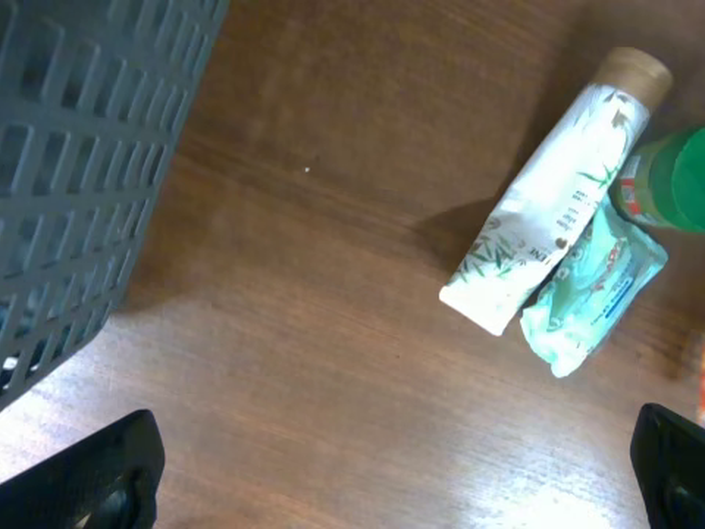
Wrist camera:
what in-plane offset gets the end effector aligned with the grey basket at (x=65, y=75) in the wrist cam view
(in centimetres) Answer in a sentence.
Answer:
Pointing the fingers straight at the grey basket calls for a shift of 12.4 centimeters to the left and 5.8 centimeters up.
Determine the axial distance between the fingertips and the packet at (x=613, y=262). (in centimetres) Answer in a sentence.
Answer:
In the pointing direction, the distance still to close between the jaws and the packet at (x=613, y=262) is 22.1 centimeters.
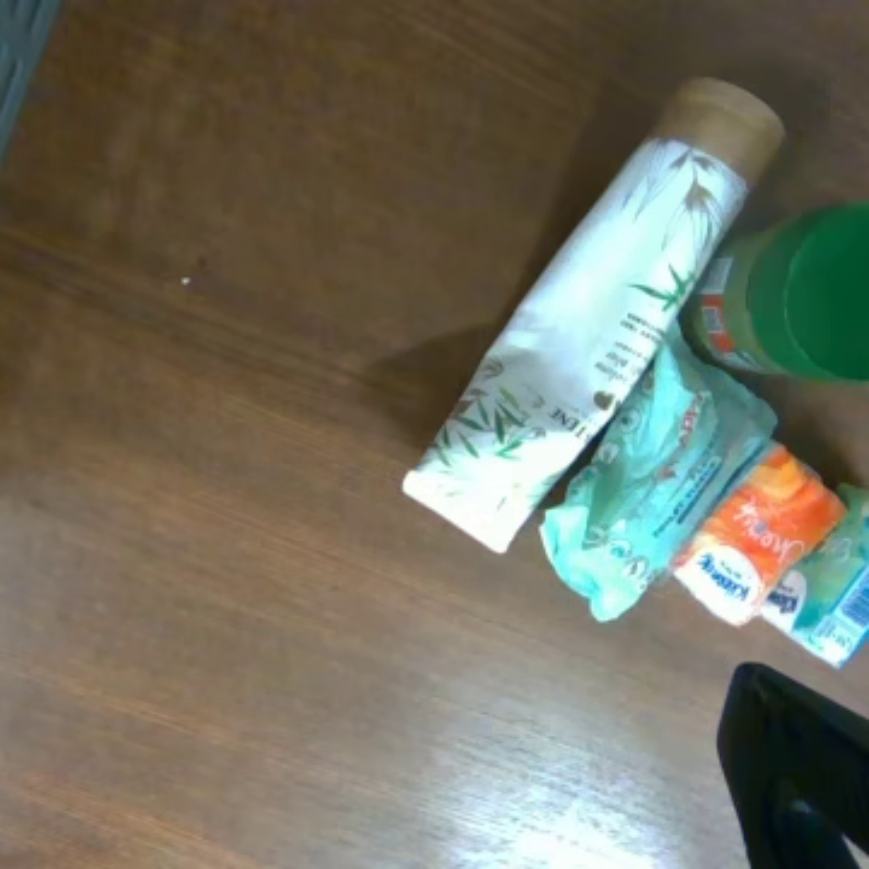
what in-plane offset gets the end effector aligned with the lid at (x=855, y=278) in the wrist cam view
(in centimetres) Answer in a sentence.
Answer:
Pointing the fingers straight at the lid at (x=855, y=278) calls for a shift of 18.6 centimeters to the right and 0.0 centimeters up.
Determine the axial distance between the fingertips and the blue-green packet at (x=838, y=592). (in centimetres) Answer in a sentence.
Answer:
In the pointing direction, the distance still to close between the jaws and the blue-green packet at (x=838, y=592) is 20.0 centimeters.
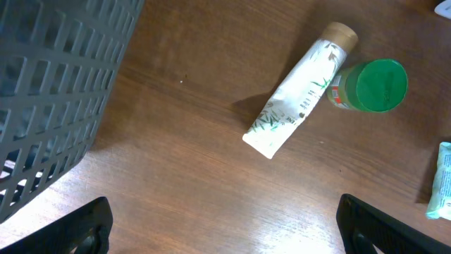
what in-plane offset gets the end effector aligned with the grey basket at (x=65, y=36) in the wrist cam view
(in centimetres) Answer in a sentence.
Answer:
Pointing the fingers straight at the grey basket calls for a shift of 12.5 centimeters to the left and 5.8 centimeters up.
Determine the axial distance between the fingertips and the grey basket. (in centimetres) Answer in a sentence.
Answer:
In the pointing direction, the distance still to close between the jaws and the grey basket is 11.9 centimeters.
